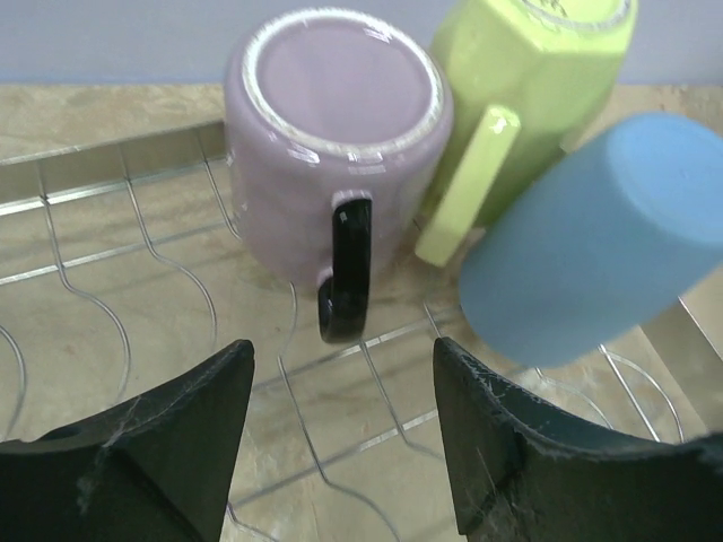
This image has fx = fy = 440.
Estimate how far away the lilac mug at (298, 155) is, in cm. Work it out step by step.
Actual size ≈ 7.5 cm
Opposite edges: (226, 123), (416, 209)
Size in the image = √((416 − 226)² + (209 − 123)²) = 209 px
Depth = focal length × actual size / size in the image = 440 × 7.5 / 209 = 15.8 cm
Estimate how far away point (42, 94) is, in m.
0.284
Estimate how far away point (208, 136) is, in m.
0.217
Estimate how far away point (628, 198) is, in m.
0.130
